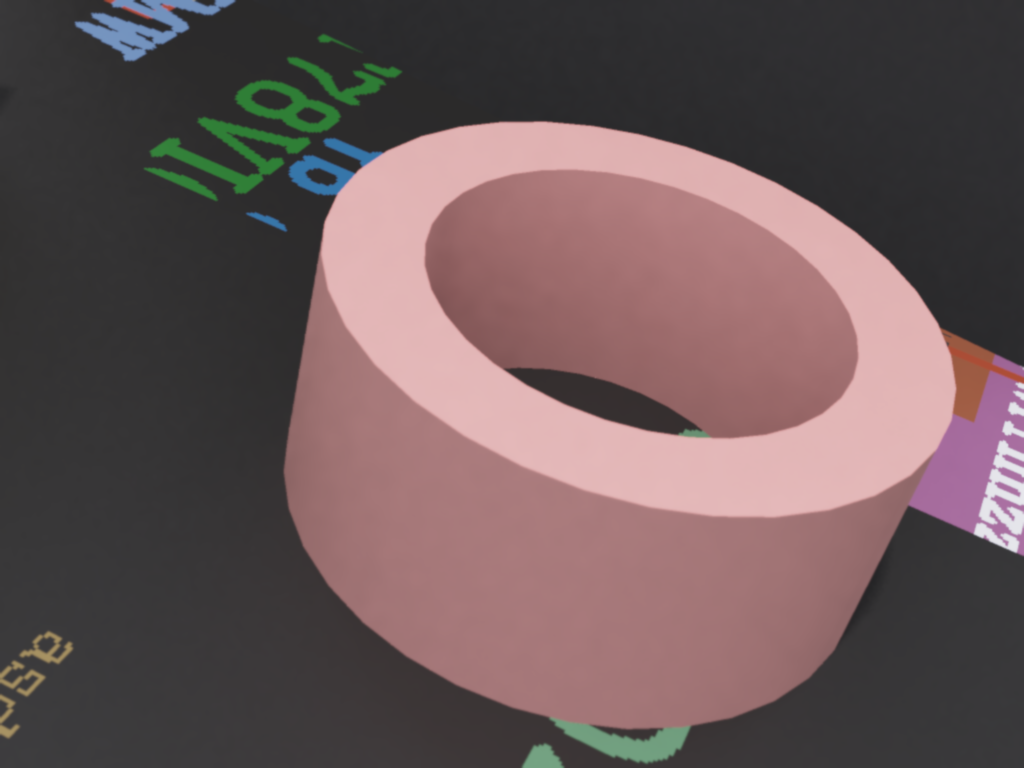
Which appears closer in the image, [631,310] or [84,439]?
[84,439]

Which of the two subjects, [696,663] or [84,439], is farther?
[84,439]

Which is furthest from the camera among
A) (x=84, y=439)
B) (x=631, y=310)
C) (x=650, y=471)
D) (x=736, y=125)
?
(x=736, y=125)

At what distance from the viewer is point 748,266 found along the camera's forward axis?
0.973 ft

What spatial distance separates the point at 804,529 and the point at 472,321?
0.10 metres

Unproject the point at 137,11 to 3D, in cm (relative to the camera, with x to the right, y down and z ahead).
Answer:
(-9.7, -9.7, 40.6)

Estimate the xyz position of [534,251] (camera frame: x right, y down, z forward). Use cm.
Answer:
(0.4, -2.6, 30.2)

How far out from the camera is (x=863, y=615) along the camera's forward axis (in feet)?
0.94

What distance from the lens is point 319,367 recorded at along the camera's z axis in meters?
0.25

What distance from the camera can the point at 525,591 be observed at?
23.6 centimetres

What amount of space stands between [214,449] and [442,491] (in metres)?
0.07

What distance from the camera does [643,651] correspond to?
9.48 inches

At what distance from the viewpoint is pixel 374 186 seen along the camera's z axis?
27.3 centimetres

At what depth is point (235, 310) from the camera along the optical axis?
1.036ft

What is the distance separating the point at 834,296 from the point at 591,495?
3.16 inches

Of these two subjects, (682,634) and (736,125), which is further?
(736,125)

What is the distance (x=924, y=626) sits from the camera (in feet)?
0.94

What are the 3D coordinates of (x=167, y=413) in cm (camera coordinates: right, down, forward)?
(-6.3, 0.5, 28.7)

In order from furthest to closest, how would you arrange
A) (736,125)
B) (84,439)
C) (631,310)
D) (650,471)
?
(736,125), (631,310), (84,439), (650,471)

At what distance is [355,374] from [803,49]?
0.16m

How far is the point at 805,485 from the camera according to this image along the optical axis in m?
0.23

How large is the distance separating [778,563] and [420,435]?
57 millimetres

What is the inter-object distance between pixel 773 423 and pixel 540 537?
8.6 centimetres
